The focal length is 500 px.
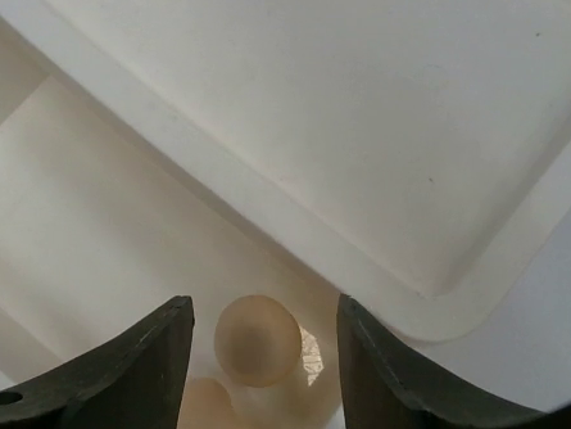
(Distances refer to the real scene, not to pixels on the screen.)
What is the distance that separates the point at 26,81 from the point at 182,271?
0.136m

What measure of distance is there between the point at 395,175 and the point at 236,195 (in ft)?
0.206

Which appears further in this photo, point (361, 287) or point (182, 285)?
point (182, 285)

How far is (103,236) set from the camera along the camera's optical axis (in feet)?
0.864

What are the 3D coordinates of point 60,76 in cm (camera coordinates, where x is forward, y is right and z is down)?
(20.8, -9.2, -5.6)

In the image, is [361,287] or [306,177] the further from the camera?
[306,177]

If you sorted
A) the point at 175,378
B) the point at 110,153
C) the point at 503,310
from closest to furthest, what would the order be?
the point at 175,378
the point at 110,153
the point at 503,310

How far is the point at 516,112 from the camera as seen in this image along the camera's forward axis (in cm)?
20.9

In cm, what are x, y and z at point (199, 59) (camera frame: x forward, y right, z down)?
(21.1, -3.5, -6.3)

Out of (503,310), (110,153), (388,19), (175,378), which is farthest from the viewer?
(503,310)

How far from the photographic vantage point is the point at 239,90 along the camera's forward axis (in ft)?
0.681

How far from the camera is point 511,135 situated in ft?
0.672

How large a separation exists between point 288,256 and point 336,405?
0.200 ft

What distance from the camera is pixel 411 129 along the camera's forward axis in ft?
0.671

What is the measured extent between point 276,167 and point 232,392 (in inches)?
4.28

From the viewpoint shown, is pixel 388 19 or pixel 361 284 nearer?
pixel 361 284

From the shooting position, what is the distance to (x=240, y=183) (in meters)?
0.187

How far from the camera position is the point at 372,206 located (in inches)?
7.62

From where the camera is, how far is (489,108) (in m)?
0.209

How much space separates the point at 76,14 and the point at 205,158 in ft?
0.291

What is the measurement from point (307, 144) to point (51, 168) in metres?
0.154

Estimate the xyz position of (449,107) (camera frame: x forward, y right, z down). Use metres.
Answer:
(0.208, 0.067, -0.043)

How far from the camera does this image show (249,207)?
18.4cm
